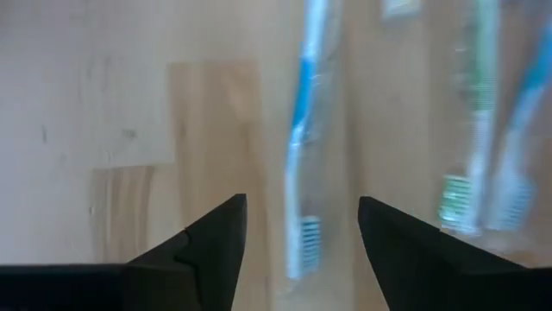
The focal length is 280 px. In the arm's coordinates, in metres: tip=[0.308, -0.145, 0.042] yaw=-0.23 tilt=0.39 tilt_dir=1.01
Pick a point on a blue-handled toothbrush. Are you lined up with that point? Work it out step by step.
Blue-handled toothbrush: at (292, 181)
Spot straight below the gripper: (288, 196)
Error right in the picture ≈ 0.002 m
Error up in the picture ≈ 0.008 m
Picture right, in the arm's axes = (cos(yaw), sin(yaw)) = (cos(-0.23), sin(-0.23)) = (0.974, -0.228)
Picture up, in the arm's axes = (-sin(yaw), cos(yaw)) = (0.228, 0.974)
Move = error right × picture right + error up × picture up = 0.002 × (0.974, -0.228) + 0.008 × (0.228, 0.974) = (0.004, 0.007) m
Goal = tip + move = (0.308, -0.145) + (0.004, 0.007) = (0.312, -0.138) m
Distance to move = √(0.004² + 0.007²) = 0.008 m
Lined up (within 0.02 m)? 0.008 < 0.02, so yes
